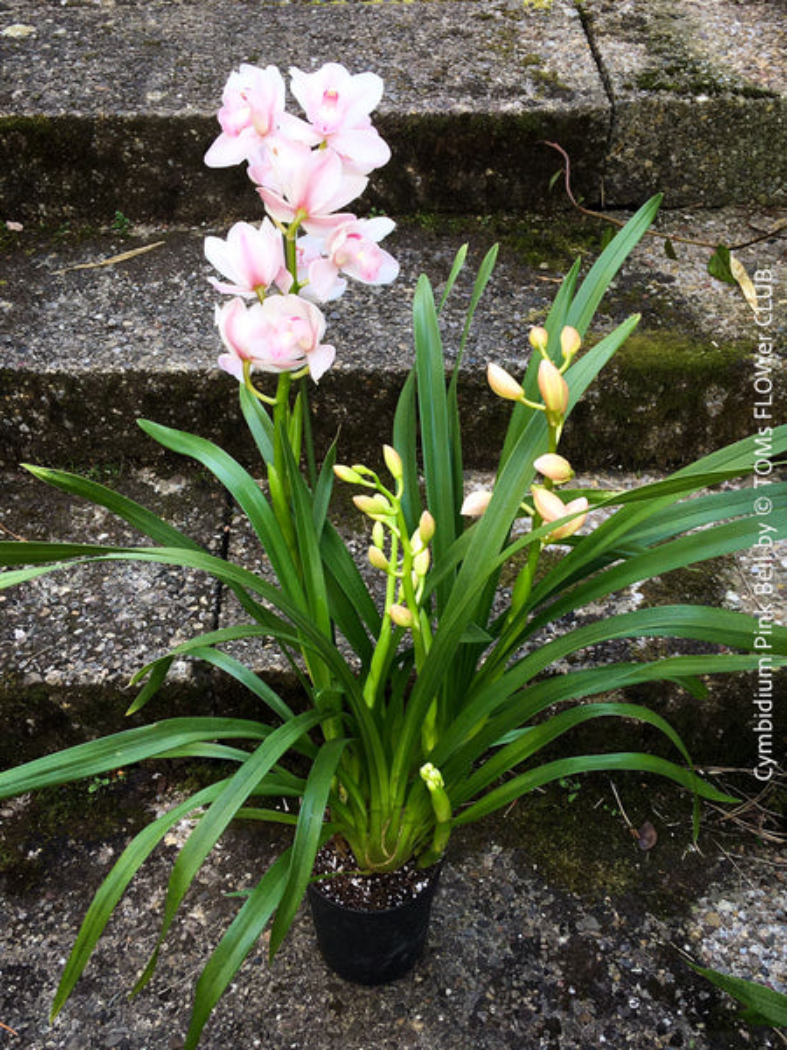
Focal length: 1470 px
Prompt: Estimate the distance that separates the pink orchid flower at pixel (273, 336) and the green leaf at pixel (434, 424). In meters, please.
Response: 0.30

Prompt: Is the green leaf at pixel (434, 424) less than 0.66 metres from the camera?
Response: No

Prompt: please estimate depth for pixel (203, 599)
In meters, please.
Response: 1.82

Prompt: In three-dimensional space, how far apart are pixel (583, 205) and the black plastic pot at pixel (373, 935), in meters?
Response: 1.15

